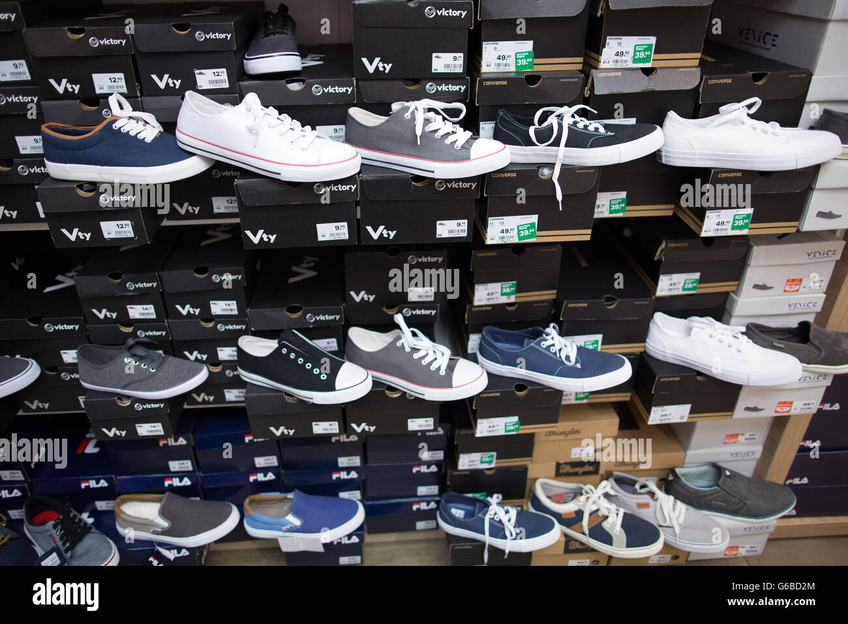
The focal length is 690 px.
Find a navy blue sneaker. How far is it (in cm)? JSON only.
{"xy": [118, 149], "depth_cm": 109.1}
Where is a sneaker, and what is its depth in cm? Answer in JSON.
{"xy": [743, 141], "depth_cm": 114.8}
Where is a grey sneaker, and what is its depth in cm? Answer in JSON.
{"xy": [423, 140], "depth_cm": 110.9}
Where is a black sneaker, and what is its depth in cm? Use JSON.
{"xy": [301, 369], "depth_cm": 122.9}
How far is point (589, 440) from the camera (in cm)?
143.0
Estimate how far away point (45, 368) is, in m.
1.313
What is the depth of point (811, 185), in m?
1.211
